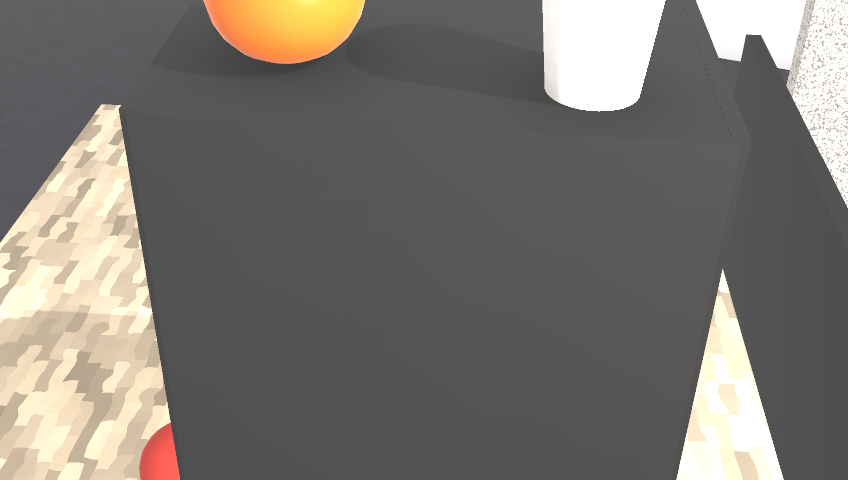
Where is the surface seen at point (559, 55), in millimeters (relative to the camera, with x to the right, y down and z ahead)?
(62, -84, 471)

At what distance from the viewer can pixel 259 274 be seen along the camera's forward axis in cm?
51.6

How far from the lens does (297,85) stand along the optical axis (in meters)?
0.497

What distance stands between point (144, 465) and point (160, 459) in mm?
20

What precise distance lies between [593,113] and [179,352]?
0.818 ft

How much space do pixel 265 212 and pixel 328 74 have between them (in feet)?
0.247

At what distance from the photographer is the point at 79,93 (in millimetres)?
3617

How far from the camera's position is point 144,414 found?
3.232 ft

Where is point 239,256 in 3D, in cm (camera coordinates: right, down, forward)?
(-9.1, 0.8, 51.0)

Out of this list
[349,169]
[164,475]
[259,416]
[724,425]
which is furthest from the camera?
[724,425]

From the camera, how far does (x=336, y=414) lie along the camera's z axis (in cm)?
56.5

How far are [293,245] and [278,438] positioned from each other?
13.3cm

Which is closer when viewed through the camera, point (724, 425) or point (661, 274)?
point (661, 274)

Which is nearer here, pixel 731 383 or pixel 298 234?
pixel 298 234

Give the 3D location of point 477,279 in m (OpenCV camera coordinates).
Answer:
(0.026, 0.019, 0.508)

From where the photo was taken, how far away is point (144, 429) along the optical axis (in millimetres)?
969

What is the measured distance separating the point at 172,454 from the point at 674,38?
0.531m

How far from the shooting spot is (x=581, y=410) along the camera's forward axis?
55.1cm

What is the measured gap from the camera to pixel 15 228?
1.244 m

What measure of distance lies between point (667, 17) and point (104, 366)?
2.292 ft

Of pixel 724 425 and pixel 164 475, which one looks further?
pixel 724 425

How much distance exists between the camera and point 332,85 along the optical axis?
0.498 m

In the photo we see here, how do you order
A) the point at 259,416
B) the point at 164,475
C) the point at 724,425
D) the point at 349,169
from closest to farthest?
the point at 349,169
the point at 259,416
the point at 164,475
the point at 724,425
